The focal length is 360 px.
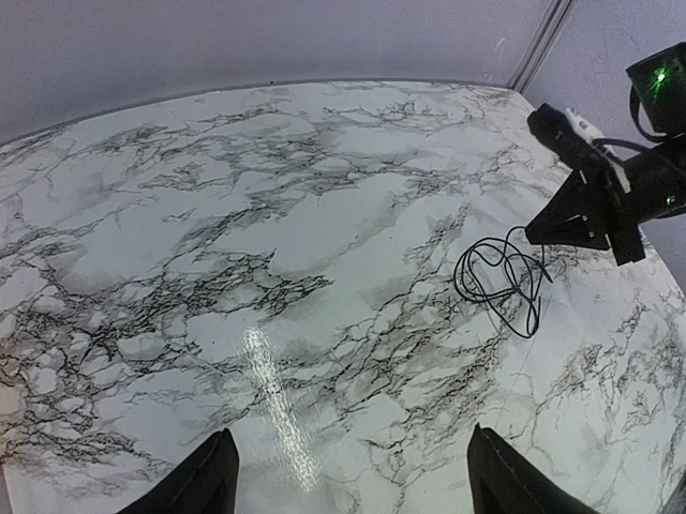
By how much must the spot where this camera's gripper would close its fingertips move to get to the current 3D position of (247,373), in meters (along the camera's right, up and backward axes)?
(-0.076, -0.026, -0.156)

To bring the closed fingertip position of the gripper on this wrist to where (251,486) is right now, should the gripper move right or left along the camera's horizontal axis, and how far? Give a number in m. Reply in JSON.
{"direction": "left", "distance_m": 0.067}

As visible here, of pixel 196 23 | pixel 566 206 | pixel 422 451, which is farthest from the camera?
pixel 196 23

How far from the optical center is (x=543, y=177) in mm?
481

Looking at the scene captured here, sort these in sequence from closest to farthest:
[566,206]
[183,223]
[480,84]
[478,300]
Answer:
[566,206], [183,223], [478,300], [480,84]

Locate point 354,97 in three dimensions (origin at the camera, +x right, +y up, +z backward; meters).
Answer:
(0.006, 0.237, -0.480)

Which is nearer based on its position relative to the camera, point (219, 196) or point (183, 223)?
point (183, 223)

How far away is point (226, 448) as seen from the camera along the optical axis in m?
0.087

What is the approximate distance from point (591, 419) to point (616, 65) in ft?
2.021

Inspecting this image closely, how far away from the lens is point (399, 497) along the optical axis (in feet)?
0.718

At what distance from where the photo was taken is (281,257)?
310 mm

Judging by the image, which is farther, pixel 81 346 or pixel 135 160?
pixel 135 160

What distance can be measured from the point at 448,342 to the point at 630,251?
0.176 metres

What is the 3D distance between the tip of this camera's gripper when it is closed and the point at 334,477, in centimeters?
15.8

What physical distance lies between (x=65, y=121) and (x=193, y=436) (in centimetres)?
43.3

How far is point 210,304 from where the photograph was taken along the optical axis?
0.891ft

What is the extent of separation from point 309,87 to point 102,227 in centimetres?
33.7

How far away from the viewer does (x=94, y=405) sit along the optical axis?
20.6 cm

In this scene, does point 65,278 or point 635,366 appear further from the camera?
point 635,366

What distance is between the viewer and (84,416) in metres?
0.199

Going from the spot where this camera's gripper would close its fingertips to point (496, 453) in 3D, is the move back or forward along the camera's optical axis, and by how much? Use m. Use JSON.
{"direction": "back", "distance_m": 0.019}

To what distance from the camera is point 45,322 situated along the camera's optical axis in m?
0.225

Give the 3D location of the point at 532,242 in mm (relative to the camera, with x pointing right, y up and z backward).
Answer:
(170, 20, -308)

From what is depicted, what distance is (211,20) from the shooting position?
14.38 inches

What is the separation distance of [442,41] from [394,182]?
1.130 feet

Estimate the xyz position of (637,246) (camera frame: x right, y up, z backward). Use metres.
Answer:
(0.230, 0.014, -0.227)

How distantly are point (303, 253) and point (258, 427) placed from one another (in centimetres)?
15.3
